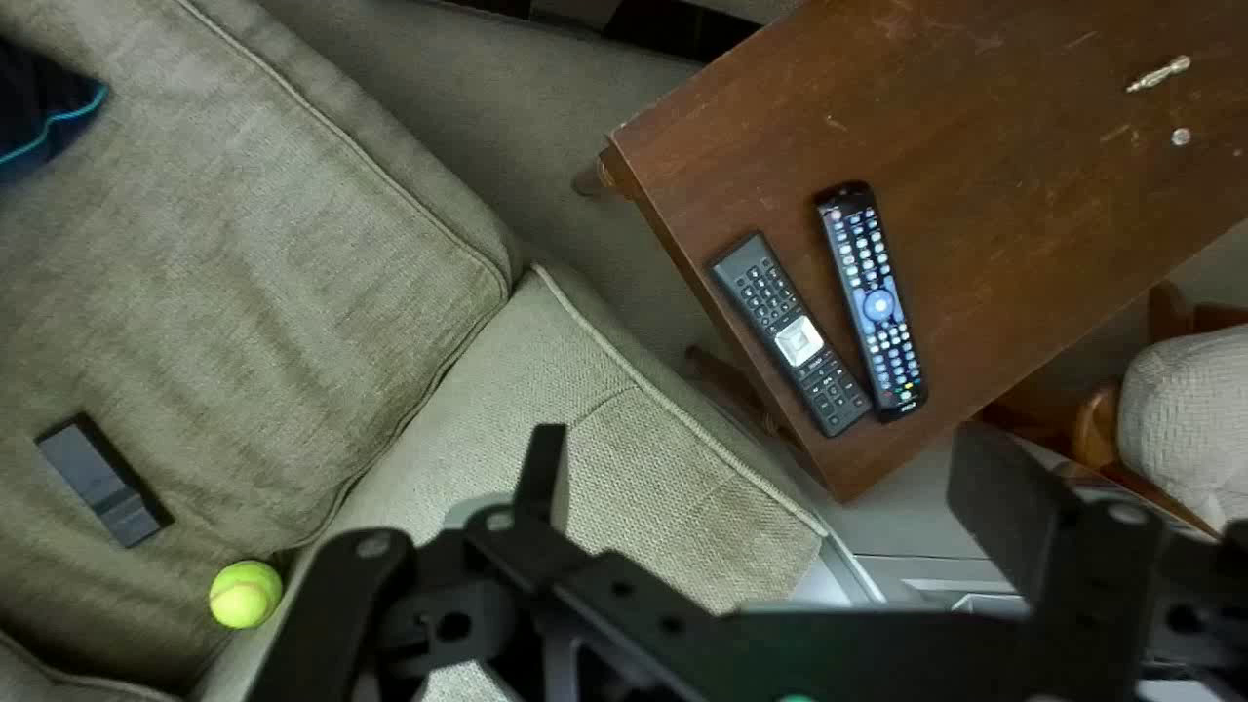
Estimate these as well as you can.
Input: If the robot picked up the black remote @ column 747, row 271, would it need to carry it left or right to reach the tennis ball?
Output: Left
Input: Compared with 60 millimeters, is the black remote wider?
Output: No
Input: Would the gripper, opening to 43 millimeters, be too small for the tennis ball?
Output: Yes
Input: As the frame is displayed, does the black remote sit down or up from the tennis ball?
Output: Up
